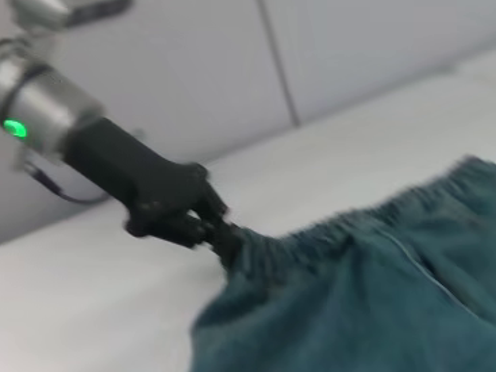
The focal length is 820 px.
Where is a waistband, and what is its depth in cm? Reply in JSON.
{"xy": [342, 230], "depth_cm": 60.3}
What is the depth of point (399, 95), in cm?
93.3
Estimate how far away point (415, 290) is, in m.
0.511
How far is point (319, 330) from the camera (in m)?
0.514
